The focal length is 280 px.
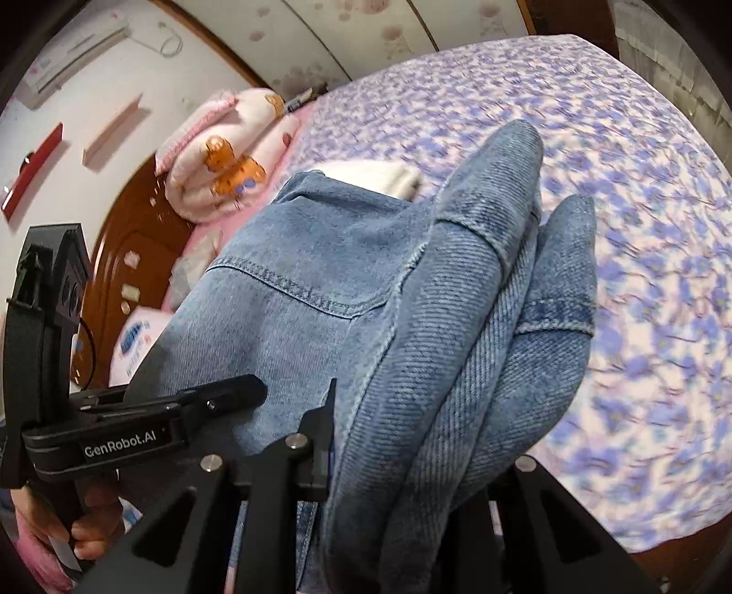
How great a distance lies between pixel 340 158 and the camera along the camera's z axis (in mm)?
772

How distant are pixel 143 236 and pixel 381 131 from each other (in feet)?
3.665

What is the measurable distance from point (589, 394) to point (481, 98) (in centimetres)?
79.4

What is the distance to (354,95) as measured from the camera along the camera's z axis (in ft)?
3.293

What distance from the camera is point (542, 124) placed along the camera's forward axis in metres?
0.439

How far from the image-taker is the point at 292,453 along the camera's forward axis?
75 mm

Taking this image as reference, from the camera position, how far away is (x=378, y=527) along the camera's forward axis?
0.061m

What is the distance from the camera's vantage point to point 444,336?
0.061 m

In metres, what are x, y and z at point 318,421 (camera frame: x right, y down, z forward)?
(-0.017, 0.037, 0.090)

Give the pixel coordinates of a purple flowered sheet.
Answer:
(641, 192)

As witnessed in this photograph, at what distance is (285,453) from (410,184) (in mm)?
572

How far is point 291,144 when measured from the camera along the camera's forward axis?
1097 millimetres

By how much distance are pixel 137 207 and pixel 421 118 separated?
1253 millimetres

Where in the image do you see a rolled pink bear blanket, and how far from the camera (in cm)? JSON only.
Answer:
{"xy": [220, 156], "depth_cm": 81.8}

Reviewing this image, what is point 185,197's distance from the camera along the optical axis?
0.986 metres

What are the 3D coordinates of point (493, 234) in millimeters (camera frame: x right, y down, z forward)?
(30, -19, 60)

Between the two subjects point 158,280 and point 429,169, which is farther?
point 158,280

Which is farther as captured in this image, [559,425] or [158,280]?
[158,280]

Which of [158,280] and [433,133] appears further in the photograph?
[158,280]
